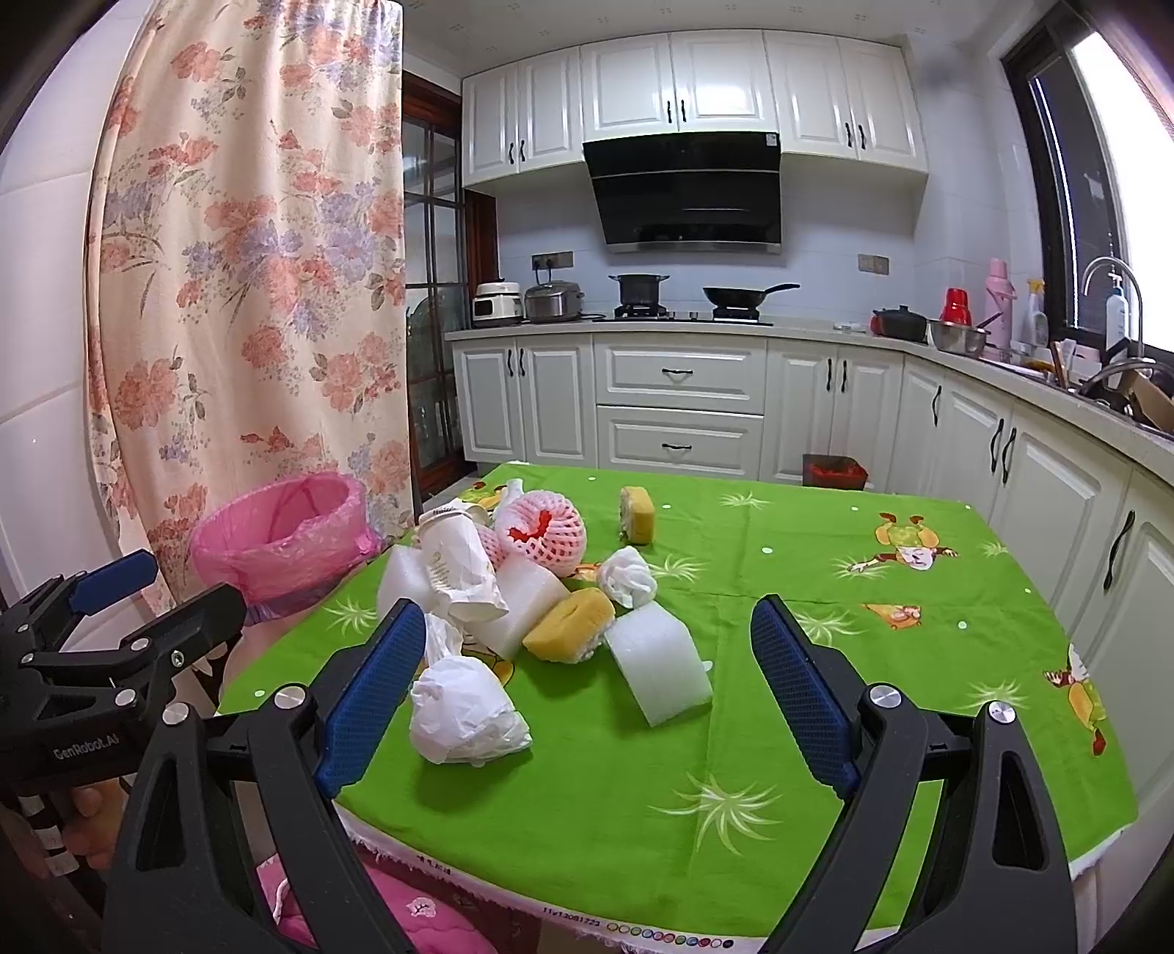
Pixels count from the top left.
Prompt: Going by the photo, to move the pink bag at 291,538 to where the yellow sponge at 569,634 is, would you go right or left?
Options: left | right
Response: right

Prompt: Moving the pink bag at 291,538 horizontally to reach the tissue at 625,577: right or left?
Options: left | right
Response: right

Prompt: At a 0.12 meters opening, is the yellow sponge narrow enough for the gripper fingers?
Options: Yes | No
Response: Yes

